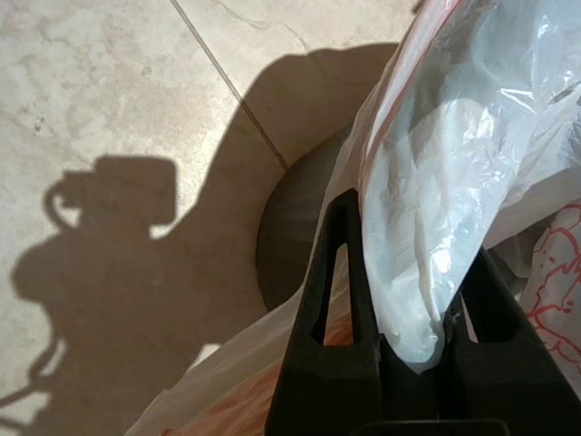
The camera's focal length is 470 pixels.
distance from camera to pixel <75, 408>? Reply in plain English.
About 35.4 cm from the camera.
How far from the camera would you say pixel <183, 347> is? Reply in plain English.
Looks like 36.9 cm.
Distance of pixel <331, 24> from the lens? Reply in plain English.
Maybe 37.9 cm.
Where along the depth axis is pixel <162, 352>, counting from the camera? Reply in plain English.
It's roughly 36.6 cm from the lens.
